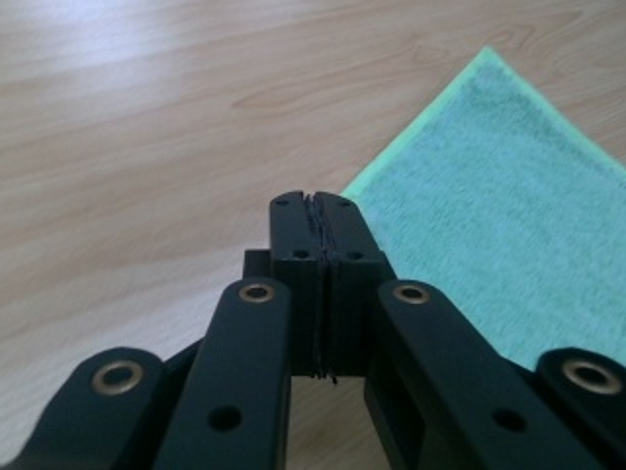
Q1. Guess how far the point at (402, 138) is from the lens. Roughly is fine. Use a full sentence.
A1. By my estimate, the point at (402, 138) is 22 cm from the camera.

Q2. Quick check: how far is the point at (20, 375) from the point at (376, 234)? Roughly is fine. Use a full sentence.
A2. The vector from the point at (20, 375) to the point at (376, 234) has a length of 14 cm.

Q3. Give me the direct distance from the point at (380, 269) to the point at (51, 24). Roughly is fine. Use a full sentence.
A3. The point at (51, 24) lies at a distance from the point at (380, 269) of about 21 cm.

